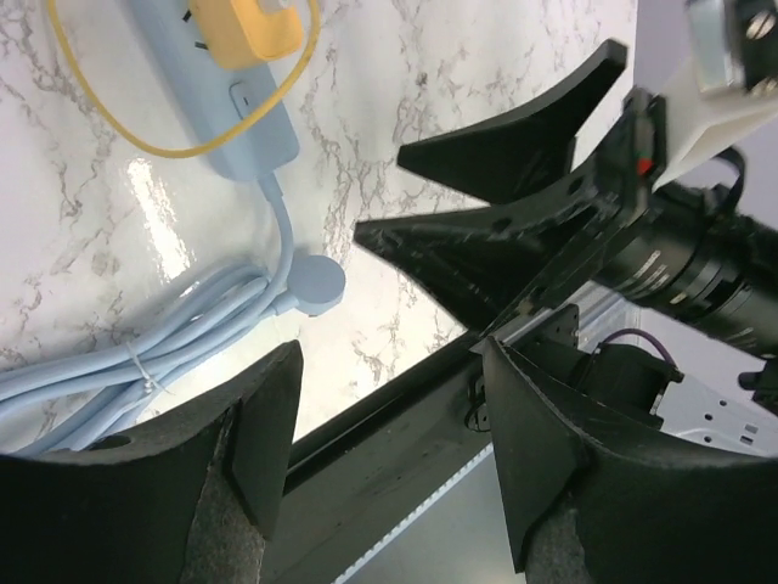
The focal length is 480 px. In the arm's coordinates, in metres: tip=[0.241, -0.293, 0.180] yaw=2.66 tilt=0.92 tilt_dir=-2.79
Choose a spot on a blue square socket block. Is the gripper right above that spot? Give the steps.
Blue square socket block: pixel (214, 96)
Going straight down, the gripper lands at: (195, 273)
Error right in the image ~ 0.008 m
Error up in the image ~ 0.092 m
Image right, in the arm's axes = (cos(yaw), sin(yaw)) = (cos(2.66), sin(2.66)) = (-0.886, 0.463)
Image up, in the arm's axes = (-sin(yaw), cos(yaw)) = (-0.463, -0.886)
Move = error right * image right + error up * image up = 0.008 * (-0.886, 0.463) + 0.092 * (-0.463, -0.886) = (-0.050, -0.078) m
Target = tip + move = (0.241, -0.293) + (-0.050, -0.078) = (0.191, -0.371) m
Length of the move = sqrt((-0.050)**2 + (-0.078)**2) = 0.093 m
Lined up (within 0.02 m)? 0.093 >= 0.02, so no
